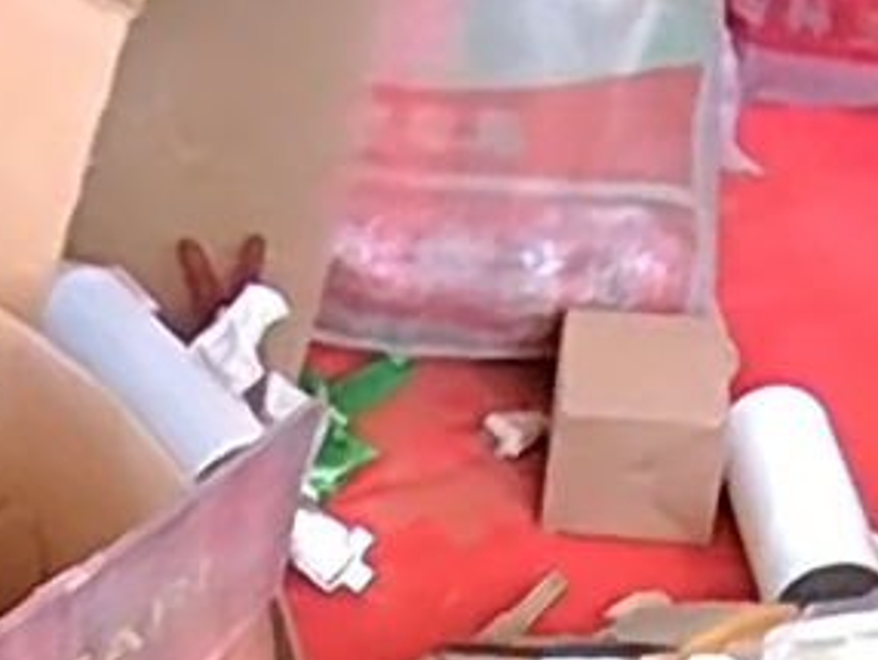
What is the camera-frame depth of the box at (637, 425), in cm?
123.7
